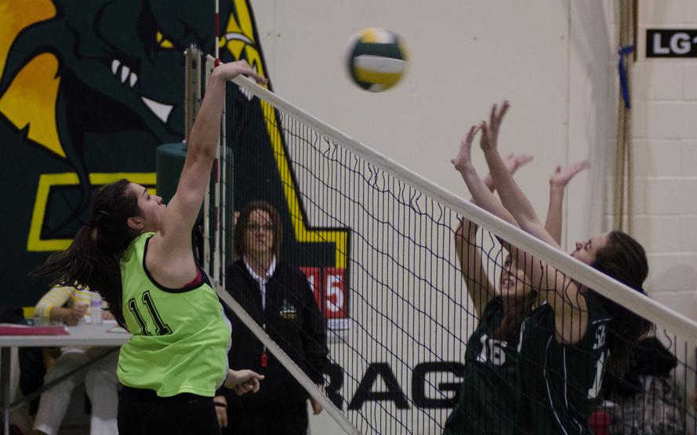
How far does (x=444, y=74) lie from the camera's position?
12.8 metres

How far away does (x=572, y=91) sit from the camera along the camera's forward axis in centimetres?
1301

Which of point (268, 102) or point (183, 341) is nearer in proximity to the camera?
point (183, 341)

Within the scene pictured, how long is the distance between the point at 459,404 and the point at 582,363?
0.60 metres

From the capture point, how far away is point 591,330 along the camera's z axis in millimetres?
5663

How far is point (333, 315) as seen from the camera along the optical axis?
38.6 ft

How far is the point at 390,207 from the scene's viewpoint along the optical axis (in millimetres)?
12429

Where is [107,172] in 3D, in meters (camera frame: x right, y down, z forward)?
(-1.58, -0.29, 12.48)

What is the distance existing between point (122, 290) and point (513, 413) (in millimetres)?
1426

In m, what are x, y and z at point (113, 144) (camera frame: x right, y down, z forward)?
(-1.55, -0.48, 12.50)

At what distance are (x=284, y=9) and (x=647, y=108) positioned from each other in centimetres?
260

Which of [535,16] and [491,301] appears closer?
[491,301]

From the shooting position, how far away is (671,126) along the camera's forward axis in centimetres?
1310

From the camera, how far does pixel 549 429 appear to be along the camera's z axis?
5.88 m

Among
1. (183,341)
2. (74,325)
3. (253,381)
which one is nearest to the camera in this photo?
(183,341)

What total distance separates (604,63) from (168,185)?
4.59 meters

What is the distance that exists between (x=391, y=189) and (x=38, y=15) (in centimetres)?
254

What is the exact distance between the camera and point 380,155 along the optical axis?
248 inches

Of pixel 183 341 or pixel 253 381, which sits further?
pixel 253 381

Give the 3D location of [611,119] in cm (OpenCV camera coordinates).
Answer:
(180, -67, 1301)

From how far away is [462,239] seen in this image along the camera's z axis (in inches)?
245

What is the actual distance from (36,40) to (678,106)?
438 centimetres

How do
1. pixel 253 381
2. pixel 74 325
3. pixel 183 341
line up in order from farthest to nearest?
1. pixel 74 325
2. pixel 253 381
3. pixel 183 341
